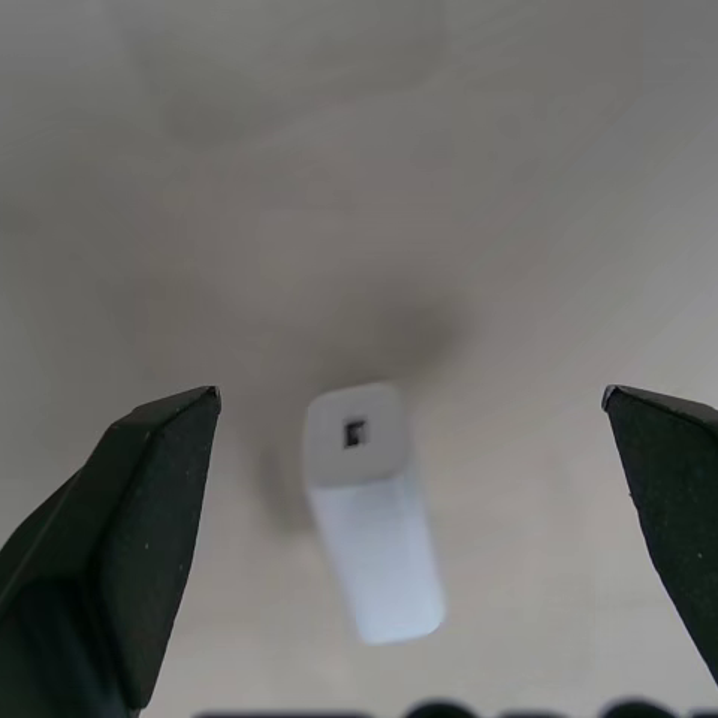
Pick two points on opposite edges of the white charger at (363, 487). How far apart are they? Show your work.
True size: about 6.1 cm
Endpoints: (343, 390), (395, 642)
Apparent size = sqrt((395 - 343)^2 + (642 - 390)^2) = 257 px
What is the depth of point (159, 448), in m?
0.074
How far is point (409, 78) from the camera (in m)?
0.108
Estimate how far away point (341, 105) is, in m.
0.109
